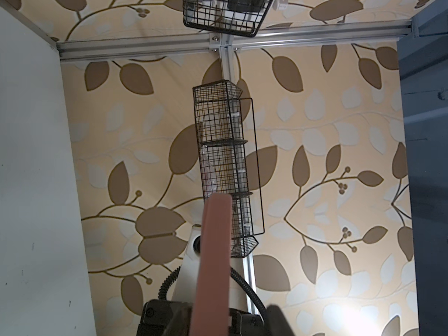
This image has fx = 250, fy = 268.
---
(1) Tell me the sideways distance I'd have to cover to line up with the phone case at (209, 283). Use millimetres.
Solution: left 6 mm
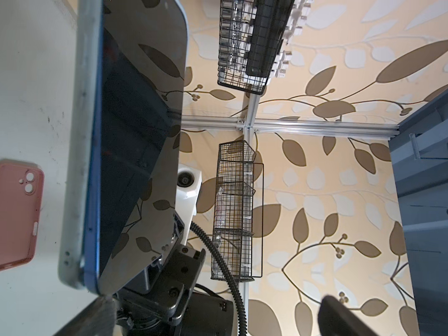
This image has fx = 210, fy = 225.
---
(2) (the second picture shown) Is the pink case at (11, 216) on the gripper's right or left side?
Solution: left
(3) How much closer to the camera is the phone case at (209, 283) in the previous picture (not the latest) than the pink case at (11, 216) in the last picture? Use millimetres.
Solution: 254 mm
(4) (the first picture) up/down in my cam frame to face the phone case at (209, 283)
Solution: up
